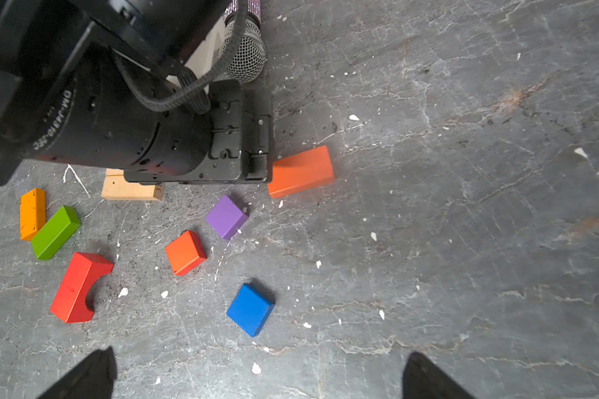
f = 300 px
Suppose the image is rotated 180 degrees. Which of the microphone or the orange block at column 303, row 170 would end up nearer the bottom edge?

the microphone

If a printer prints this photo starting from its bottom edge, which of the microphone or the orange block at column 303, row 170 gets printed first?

the orange block

